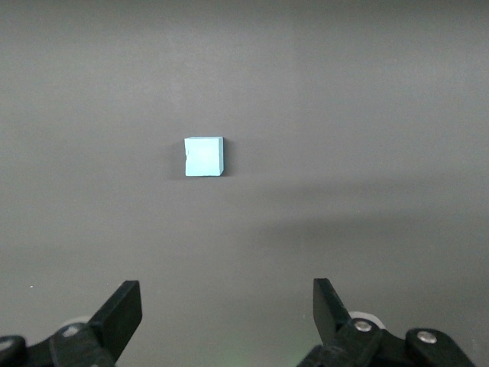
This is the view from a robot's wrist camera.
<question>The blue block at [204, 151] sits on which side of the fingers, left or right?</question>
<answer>Easy: left.</answer>
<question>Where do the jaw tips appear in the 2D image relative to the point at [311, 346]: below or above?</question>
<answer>The jaw tips appear above the point at [311, 346] in the 2D image.</answer>
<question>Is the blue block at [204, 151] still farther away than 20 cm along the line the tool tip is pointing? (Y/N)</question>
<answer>Y</answer>
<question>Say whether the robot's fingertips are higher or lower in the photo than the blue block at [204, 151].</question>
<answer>The robot's fingertips are lower in the photo.</answer>
